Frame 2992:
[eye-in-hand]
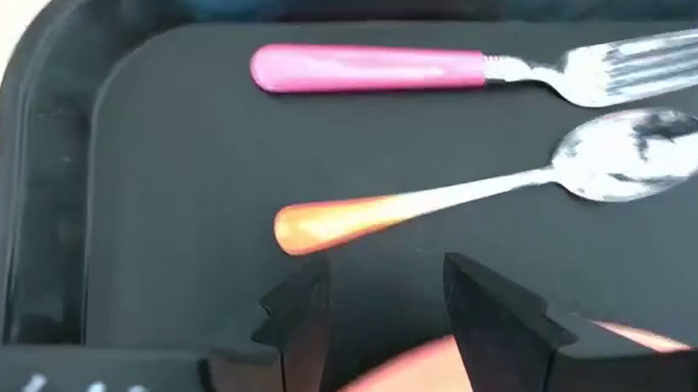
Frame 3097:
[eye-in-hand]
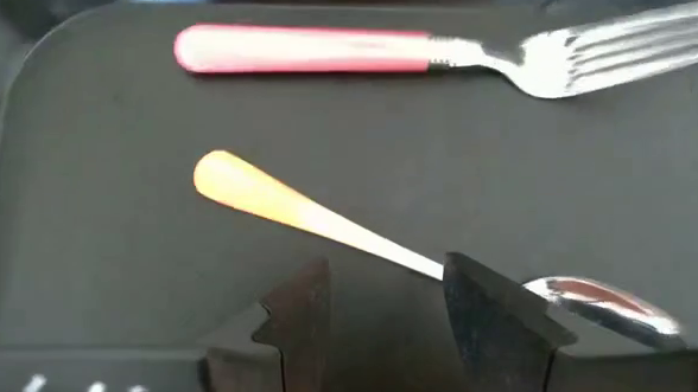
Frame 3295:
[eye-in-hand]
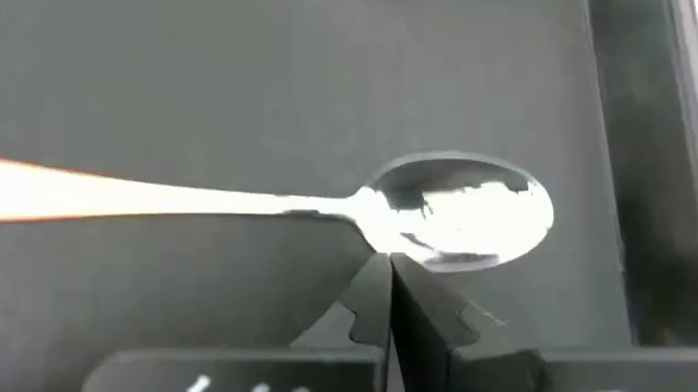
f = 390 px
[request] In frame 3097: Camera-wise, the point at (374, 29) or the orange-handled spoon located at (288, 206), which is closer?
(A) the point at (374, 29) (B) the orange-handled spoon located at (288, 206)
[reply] B
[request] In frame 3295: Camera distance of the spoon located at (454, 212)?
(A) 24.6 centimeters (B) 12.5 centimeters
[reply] B
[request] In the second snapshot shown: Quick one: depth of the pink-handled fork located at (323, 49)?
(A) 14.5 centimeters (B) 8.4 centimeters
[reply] A
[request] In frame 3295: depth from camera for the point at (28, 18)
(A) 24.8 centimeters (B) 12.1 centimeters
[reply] B
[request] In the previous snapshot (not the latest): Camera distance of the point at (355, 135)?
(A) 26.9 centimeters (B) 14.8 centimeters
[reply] B
